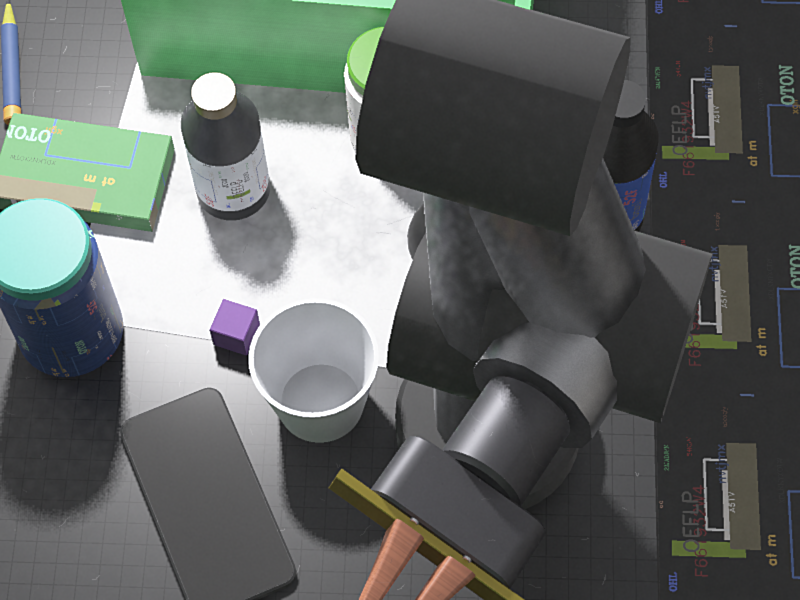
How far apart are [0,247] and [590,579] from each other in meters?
0.459

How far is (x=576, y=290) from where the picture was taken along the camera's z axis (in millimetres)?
1000

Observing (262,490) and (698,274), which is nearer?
(698,274)

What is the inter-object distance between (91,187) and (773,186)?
130.5cm

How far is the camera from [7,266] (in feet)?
4.156

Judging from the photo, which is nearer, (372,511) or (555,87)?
(555,87)

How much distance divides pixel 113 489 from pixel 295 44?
1.175ft

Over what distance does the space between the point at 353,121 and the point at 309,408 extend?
0.217 metres

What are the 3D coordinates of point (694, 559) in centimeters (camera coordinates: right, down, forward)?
(35.4, 31.2, 229.2)

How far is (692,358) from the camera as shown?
7.897 ft

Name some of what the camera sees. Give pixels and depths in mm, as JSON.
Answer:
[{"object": "marker", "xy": [10, 65], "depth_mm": 1486}, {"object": "cube", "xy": [234, 326], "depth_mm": 1368}]

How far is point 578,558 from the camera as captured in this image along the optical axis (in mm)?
1315

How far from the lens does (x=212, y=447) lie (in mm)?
1348

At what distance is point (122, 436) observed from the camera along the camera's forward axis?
135.4 centimetres

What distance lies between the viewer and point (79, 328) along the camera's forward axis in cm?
131.7

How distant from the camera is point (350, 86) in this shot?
4.518 feet

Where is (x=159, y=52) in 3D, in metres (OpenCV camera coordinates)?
(-0.184, -0.190, 1.461)

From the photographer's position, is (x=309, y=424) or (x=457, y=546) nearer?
(x=457, y=546)
